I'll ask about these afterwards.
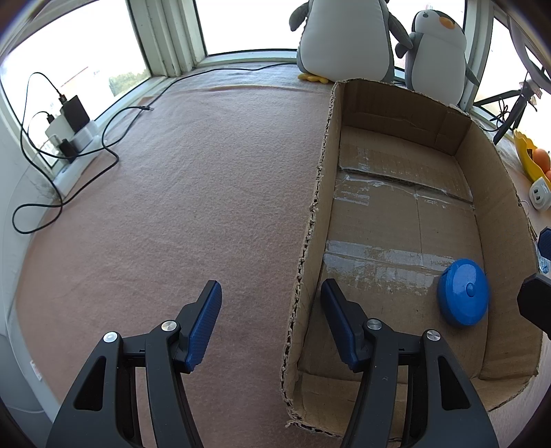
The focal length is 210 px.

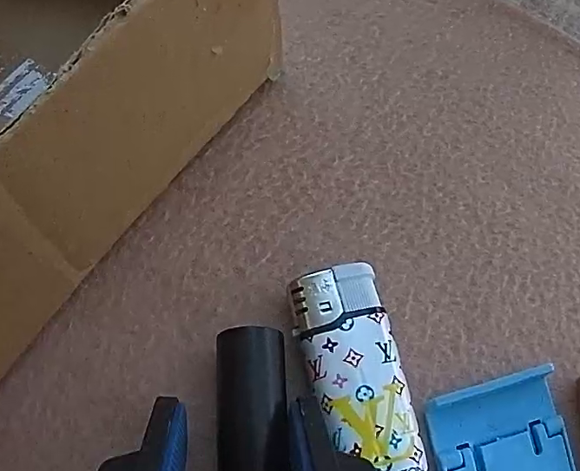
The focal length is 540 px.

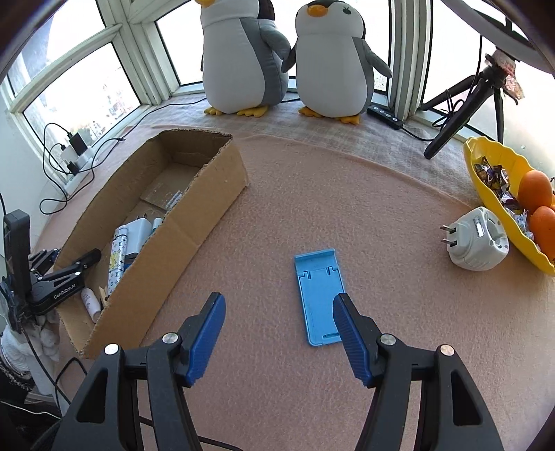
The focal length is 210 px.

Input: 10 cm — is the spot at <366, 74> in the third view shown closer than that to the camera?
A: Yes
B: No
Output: B: No
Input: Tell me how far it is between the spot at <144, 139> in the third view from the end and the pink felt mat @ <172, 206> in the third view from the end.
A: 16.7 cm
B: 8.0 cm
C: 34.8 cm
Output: A: 16.7 cm
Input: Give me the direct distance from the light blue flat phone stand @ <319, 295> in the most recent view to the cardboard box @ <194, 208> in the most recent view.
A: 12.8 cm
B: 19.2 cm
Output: A: 12.8 cm
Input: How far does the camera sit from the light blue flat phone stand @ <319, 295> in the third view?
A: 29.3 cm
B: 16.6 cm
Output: B: 16.6 cm
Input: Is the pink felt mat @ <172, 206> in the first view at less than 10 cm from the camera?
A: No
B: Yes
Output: A: No
